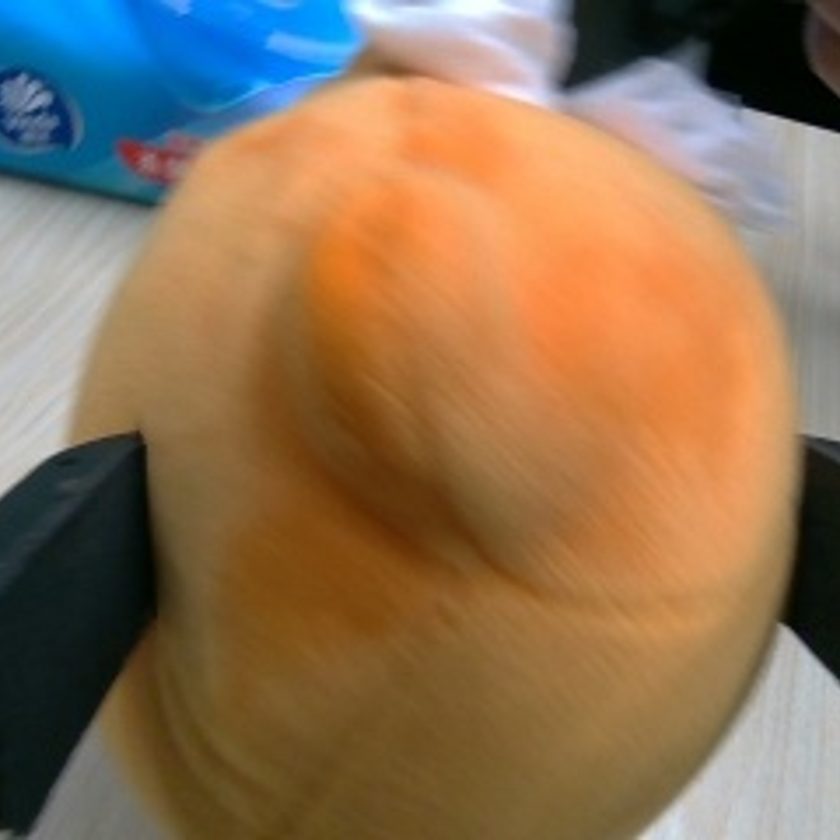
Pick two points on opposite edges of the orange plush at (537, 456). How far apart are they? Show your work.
Actual size ≈ 7.3 cm
Opposite edges: (152, 456), (796, 456)
Size in pixels = 796 − 152 = 644 px
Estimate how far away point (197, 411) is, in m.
0.082
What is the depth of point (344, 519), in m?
0.073
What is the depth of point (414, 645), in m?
0.071
